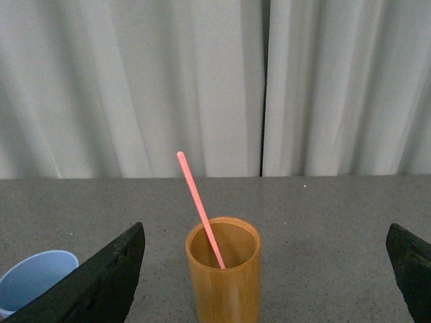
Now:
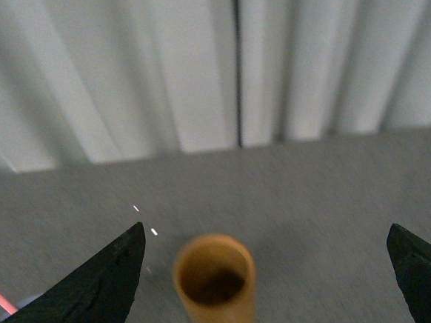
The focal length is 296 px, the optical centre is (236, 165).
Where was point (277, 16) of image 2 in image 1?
[300, 59]
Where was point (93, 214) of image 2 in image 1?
[118, 216]
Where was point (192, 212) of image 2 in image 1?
hidden
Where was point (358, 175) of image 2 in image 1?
[374, 209]
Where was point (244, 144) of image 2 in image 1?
[265, 173]
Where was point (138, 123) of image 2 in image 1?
[171, 144]
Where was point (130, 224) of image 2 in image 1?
[149, 227]
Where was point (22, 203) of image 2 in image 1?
[59, 201]
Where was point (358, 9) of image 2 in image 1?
[372, 58]
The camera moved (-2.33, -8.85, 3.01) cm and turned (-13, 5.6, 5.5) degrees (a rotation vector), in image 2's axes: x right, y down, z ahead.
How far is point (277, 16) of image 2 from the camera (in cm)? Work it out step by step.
In image 1: (300, 59)
Lens distortion: small
Corrected for the turn = (300, 59) rotated by (13, -5.6, -5.5) degrees = (261, -28)
Disparity in y = -28 - 16 = -44 px
Pixels from centre = -28 - 165 = -193 px
Depth = (focal length * move down - pixels from centre * move ahead) / disparity = (296 * (-8.85) - (-193) * 3.01) / (-44) = (-2619.6 - (-580.93)) / (-44) = -2038.67 / (-44) = 46.3 cm
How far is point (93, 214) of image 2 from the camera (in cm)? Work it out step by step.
In image 1: (118, 216)
Lens distortion: small
Corrected for the turn = (118, 216) rotated by (13, -5.6, -5.5) degrees = (88, 162)
Disparity in y = 162 - 214 = -52 px
Pixels from centre = 162 - 165 = -3 px
Depth = (focal length * move down - pixels from centre * move ahead) / disparity = (296 * (-8.85) - (-3) * 3.01) / (-52) = (-2619.6 - (-9.03)) / (-52) = -2610.57 / (-52) = 50.2 cm
